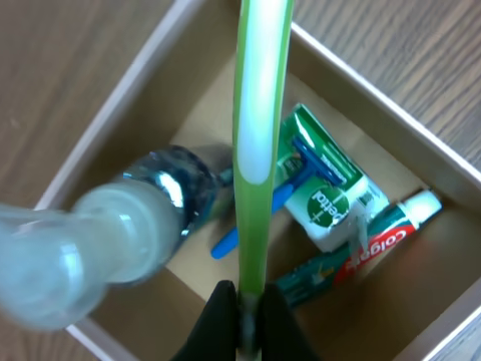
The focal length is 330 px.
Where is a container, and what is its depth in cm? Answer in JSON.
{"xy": [393, 317], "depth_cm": 18.0}
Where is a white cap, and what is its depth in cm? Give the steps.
Position in the image: (422, 205)
Edge pixels: (408, 215), (437, 198)
Span in pixels = sqrt((437 - 408)**2 + (215 - 198)**2) = 34 px
Real span ~ 2.4 cm
Distance = focal length * real span / span in pixels = 330 * 2.4 / 34 = 23.3 cm
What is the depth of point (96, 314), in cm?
18.5
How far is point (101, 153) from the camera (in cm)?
17.4
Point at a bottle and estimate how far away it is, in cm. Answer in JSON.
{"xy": [43, 259], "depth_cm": 9.3}
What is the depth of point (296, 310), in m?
0.255
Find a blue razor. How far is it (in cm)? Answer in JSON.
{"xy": [315, 168], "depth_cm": 21.2}
